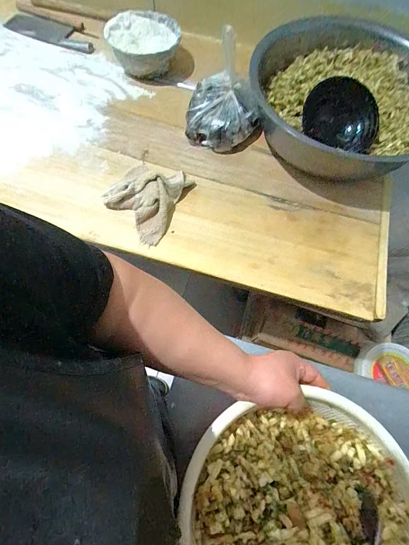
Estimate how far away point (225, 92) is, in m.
0.622
